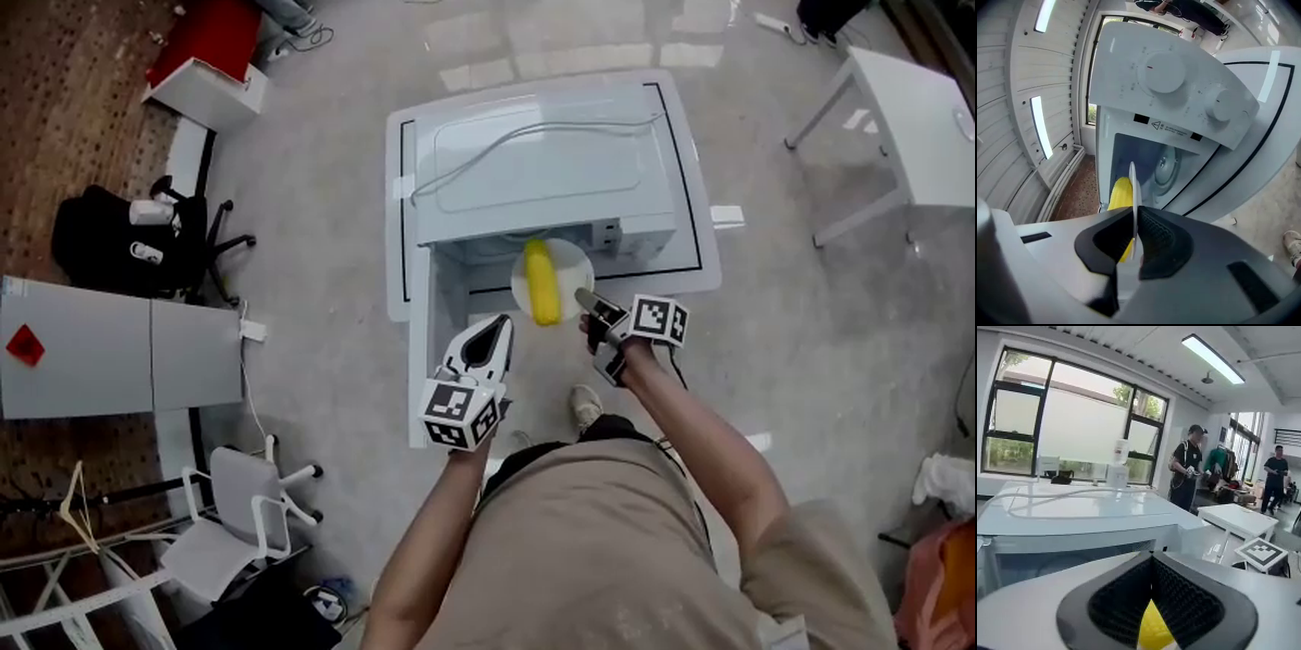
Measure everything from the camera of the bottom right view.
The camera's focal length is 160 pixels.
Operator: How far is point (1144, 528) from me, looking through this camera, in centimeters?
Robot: 30.6 centimeters
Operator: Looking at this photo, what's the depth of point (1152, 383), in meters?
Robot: 3.037 meters
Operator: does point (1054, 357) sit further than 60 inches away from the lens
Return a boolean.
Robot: true
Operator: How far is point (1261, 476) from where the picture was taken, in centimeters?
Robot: 527.6 centimeters
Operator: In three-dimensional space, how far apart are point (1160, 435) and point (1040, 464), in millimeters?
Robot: 2709 millimeters
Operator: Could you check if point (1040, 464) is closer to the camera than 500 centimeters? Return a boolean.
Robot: true
